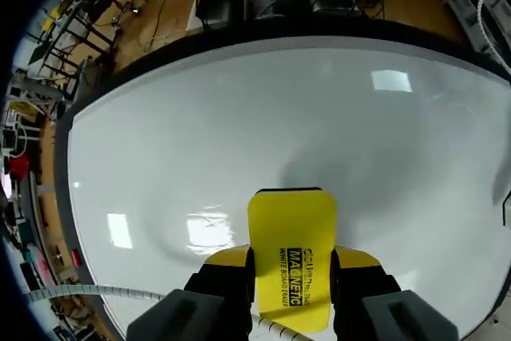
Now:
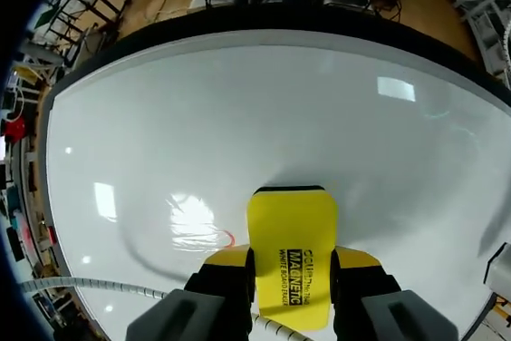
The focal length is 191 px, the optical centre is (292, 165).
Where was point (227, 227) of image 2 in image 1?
hidden
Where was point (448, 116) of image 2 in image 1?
[441, 88]
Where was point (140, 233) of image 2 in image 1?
[197, 223]
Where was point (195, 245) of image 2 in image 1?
hidden
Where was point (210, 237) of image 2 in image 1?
hidden
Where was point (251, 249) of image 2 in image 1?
on the gripper
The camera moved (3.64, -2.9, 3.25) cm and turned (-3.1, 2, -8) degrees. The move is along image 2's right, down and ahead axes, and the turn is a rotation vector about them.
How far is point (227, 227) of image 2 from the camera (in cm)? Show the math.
Same point in image 1: hidden, so can't triangulate
Depth: about 12.6 cm
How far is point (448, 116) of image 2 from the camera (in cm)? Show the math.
Same point in image 1: (441, 88)
Lens distortion: too large to triangulate
Depth: about 12.7 cm
